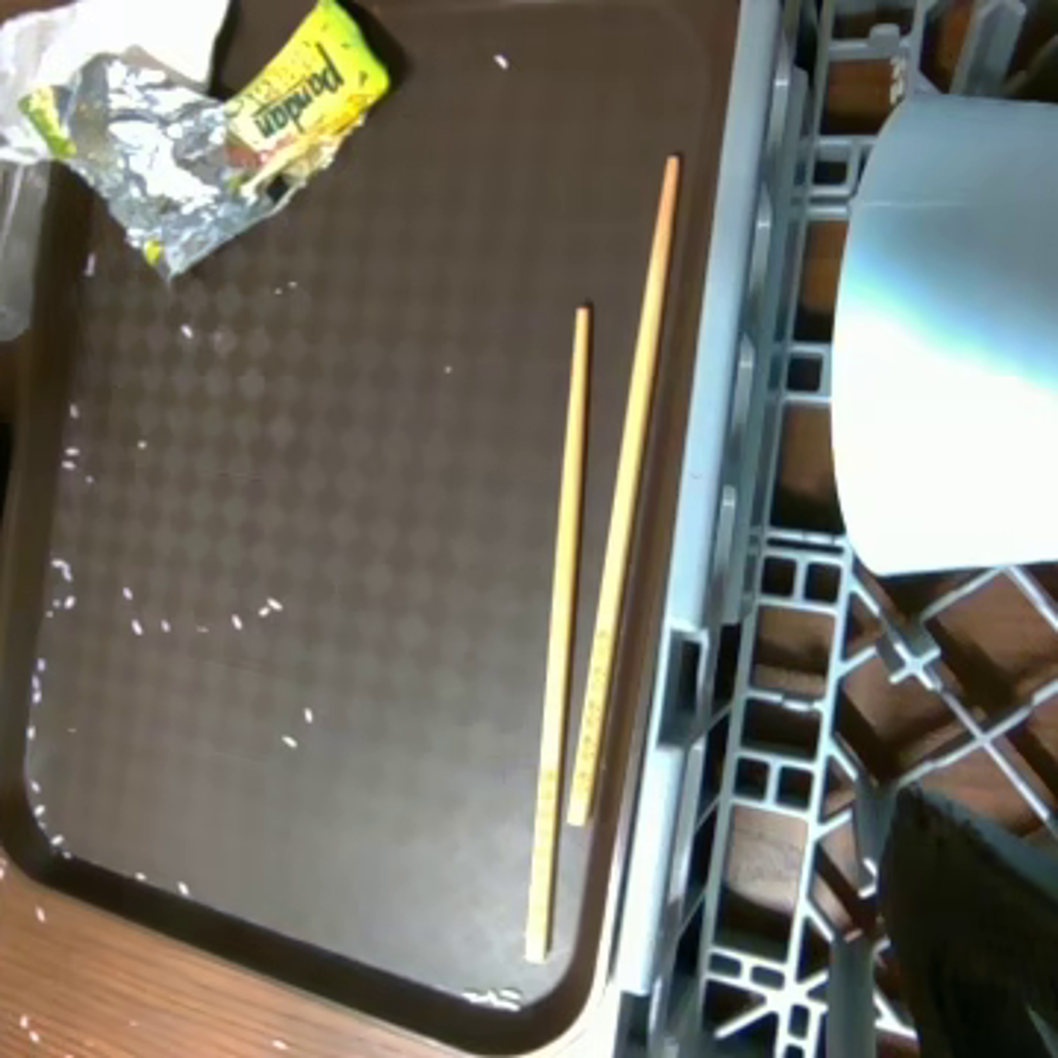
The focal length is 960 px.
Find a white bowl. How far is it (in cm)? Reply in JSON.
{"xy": [997, 327], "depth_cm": 18.6}
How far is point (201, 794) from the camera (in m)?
0.413
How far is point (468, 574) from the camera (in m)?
0.365
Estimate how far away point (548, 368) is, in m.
0.353
